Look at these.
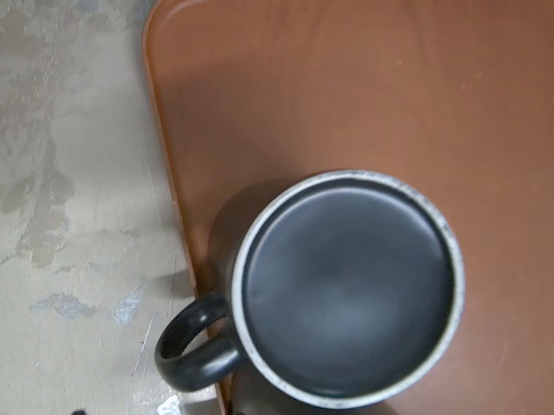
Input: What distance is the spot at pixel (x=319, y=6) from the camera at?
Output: 229 mm.
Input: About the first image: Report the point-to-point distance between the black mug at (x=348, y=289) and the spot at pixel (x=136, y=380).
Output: 155 mm.
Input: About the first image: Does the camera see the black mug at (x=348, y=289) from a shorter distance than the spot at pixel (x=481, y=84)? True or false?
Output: True.
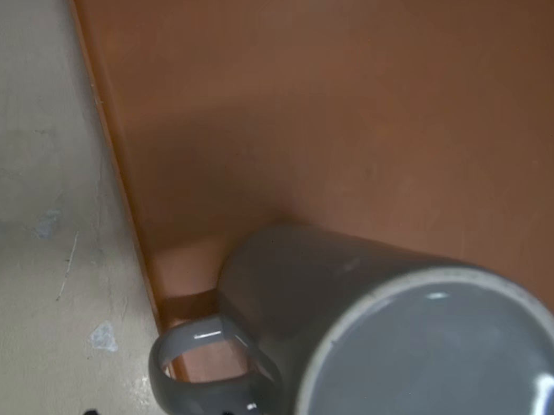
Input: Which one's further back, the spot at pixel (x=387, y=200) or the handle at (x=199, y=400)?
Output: The spot at pixel (x=387, y=200).
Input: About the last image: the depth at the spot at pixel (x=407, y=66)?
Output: 228 mm.
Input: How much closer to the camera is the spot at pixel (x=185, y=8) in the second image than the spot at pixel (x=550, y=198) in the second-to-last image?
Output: 79 mm.
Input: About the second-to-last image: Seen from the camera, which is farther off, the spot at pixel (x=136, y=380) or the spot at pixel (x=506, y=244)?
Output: The spot at pixel (x=506, y=244).
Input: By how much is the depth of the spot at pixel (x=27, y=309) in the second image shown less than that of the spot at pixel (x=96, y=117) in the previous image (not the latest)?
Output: 33 mm.
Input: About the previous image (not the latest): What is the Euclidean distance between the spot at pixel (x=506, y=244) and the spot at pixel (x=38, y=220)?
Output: 288 mm.
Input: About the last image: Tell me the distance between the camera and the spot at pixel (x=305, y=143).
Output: 211 mm.
